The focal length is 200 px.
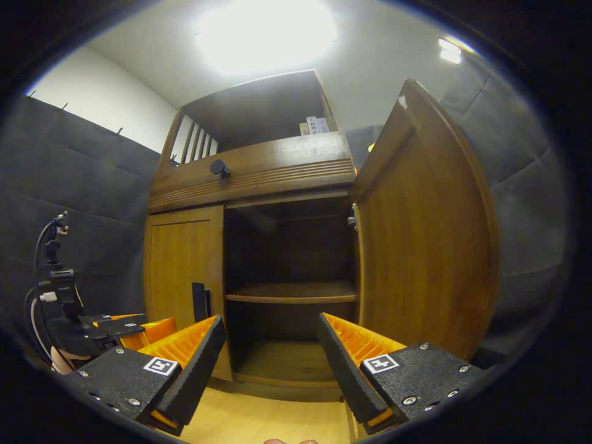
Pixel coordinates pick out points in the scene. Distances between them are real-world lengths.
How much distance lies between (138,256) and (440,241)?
1350 millimetres

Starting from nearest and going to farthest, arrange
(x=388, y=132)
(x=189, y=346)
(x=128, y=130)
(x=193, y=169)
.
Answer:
(x=189, y=346), (x=388, y=132), (x=193, y=169), (x=128, y=130)

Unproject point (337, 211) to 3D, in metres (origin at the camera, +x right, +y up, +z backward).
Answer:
(0.124, 0.034, -0.576)

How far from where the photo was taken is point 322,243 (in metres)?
0.649

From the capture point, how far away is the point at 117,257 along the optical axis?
785mm

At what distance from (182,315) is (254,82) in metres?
0.905

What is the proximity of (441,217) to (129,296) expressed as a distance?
1.367 metres

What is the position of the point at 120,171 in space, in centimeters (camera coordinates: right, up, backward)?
(-114.3, 40.3, -88.4)

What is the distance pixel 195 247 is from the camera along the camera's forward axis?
1.404 ft

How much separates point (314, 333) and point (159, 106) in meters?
2.582

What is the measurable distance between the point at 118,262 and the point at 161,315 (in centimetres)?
76.1

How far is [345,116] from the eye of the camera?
4.211ft

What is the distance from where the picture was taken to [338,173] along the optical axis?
1.320 feet

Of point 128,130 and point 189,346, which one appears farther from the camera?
point 128,130

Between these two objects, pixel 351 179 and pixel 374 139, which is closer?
pixel 351 179

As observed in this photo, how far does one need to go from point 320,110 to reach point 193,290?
2.837 feet

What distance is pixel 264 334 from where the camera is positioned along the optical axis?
2.101 ft

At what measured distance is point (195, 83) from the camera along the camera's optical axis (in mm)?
1488

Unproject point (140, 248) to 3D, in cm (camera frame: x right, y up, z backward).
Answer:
(-95.6, -18.6, -93.7)

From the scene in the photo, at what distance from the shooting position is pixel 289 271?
25.47 inches

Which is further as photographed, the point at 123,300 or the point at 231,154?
the point at 123,300

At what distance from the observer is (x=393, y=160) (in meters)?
0.165

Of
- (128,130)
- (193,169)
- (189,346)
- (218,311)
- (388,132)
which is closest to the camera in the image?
(189,346)
